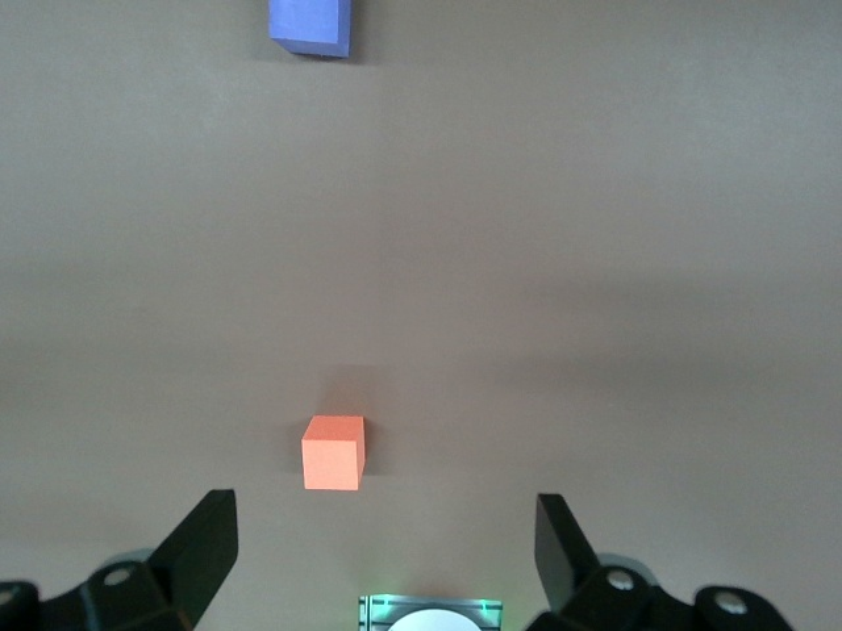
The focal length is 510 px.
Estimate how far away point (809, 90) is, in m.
0.499
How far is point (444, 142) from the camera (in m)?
0.518
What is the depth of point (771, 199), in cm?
53.0
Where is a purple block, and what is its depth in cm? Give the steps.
Pixel: (312, 26)
Opposite edges: (269, 29), (350, 29)
Size in the image = 350 - 269 = 81 px
Physical size ≈ 7.3 cm
Distance = focal length * physical size / size in the image = 510 * 7.3 / 81 = 46.0 cm
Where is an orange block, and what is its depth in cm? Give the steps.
Pixel: (334, 452)
Opposite edges: (333, 416), (333, 489)
Size in the image = 489 - 416 = 73 px
Physical size ≈ 8.4 cm
Distance = focal length * physical size / size in the image = 510 * 8.4 / 73 = 58.7 cm
